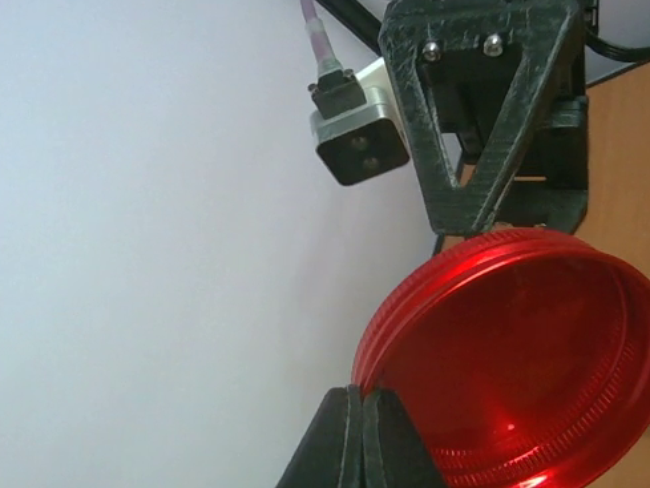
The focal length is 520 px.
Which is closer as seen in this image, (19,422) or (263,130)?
(19,422)

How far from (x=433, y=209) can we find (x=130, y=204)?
1.524 ft

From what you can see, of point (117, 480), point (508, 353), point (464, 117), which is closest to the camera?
point (508, 353)

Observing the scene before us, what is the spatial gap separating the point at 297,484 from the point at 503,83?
15.8cm

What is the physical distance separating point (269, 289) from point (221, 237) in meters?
0.085

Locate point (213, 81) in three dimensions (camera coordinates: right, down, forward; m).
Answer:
(-0.136, -0.199, 0.645)

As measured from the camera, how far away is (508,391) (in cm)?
11.8

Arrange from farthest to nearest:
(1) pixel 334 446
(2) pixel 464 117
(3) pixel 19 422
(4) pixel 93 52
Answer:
(4) pixel 93 52 → (3) pixel 19 422 → (2) pixel 464 117 → (1) pixel 334 446

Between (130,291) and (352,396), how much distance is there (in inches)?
19.79

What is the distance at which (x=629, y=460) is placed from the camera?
402 mm

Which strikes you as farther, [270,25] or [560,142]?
[270,25]

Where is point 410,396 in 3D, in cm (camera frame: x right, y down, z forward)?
(1.9, 3.4, 11.4)

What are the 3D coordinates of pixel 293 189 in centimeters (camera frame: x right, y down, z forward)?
(-4.1, -7.1, 68.1)

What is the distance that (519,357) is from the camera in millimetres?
115

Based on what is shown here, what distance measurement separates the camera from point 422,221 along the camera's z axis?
0.801 m

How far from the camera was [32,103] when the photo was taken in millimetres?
521

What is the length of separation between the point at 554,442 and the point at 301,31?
72.0cm

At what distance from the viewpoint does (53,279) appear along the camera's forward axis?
0.510 meters

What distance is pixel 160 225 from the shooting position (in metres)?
0.576

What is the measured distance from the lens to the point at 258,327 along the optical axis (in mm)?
618

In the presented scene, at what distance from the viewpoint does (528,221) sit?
251mm

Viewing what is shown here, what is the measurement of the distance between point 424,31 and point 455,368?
0.118 metres
